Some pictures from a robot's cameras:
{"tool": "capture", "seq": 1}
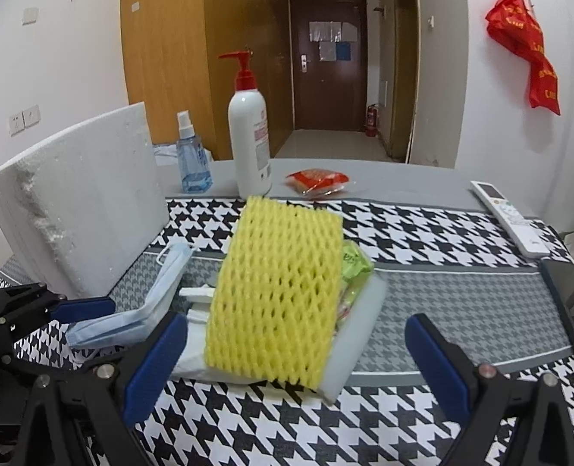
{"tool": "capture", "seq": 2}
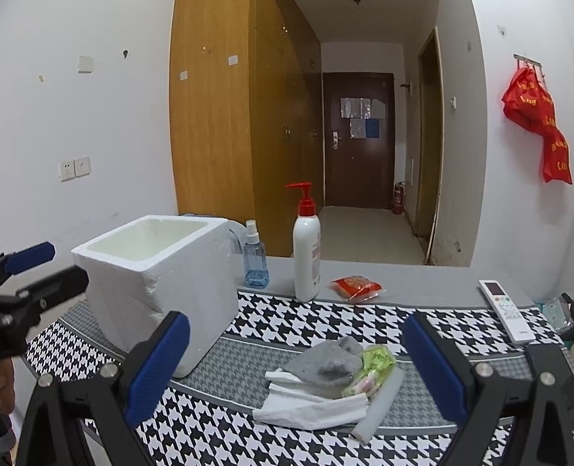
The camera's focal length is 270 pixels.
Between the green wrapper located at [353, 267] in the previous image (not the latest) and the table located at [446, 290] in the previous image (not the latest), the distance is ten centimetres.
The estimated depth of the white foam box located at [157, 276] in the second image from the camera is twenty-four centimetres.
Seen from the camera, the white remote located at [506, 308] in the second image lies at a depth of thirty-two centimetres.
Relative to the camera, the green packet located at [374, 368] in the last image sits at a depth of twenty-four centimetres.
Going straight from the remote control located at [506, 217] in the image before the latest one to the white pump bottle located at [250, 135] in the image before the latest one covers thirty-five centimetres.
